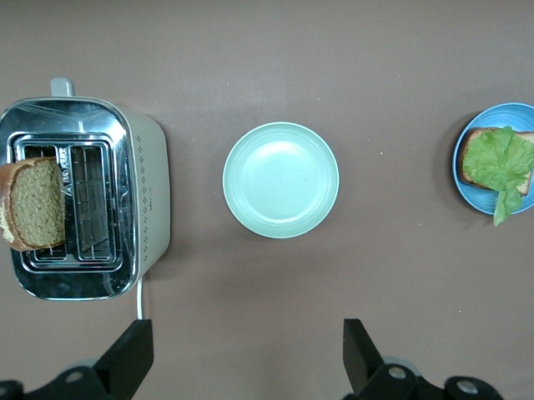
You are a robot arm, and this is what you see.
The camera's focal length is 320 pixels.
camera-relative depth of the slice versus the blue plate at column 280, row 175: closer or farther? Return JSON.
Answer:
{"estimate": "closer"}
If the goal is clearance from the slice, is the correct sideways move for the gripper right or left? Return JSON.
Answer:
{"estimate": "right"}
When the toaster is moved to the blue plate at column 280, row 175, does it go right or left in the photo? Return JSON.
Answer:
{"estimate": "right"}
With respect to the blue plate at column 280, row 175, where is the toaster in depth from the camera: closer or farther? Return JSON.
Answer:
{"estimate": "closer"}
